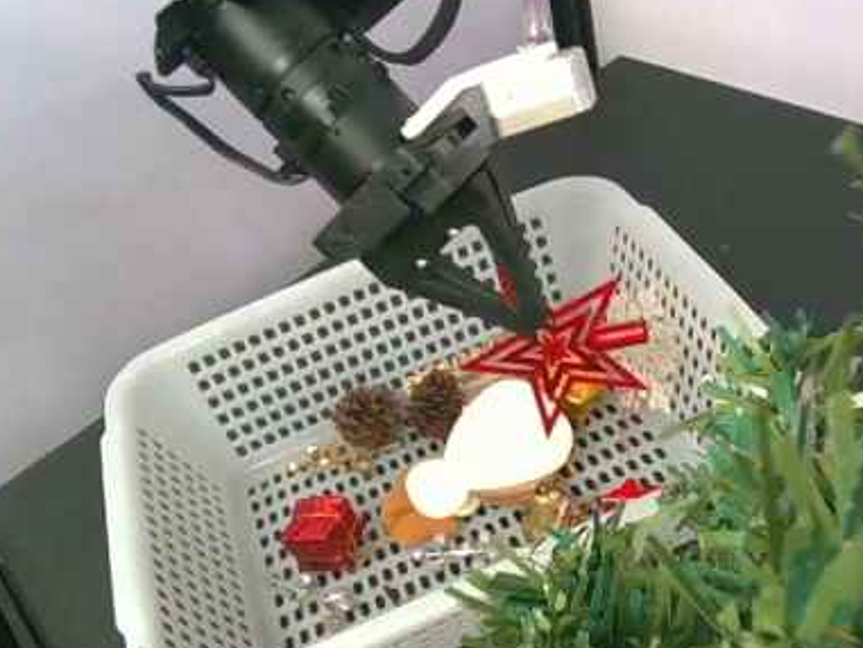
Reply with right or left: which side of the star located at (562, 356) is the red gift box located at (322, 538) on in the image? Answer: left
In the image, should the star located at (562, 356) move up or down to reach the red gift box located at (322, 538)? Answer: down
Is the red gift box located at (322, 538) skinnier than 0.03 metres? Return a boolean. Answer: false
